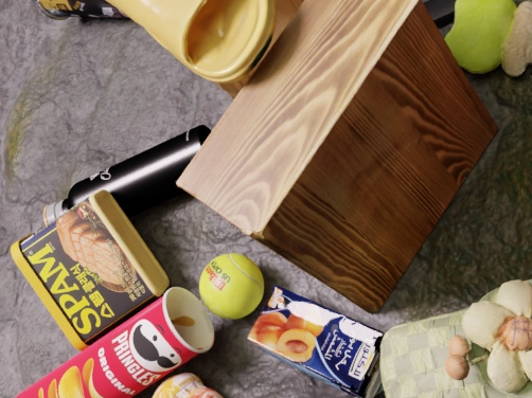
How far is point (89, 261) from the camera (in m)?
0.989
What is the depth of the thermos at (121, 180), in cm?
108.8
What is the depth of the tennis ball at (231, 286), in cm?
98.2
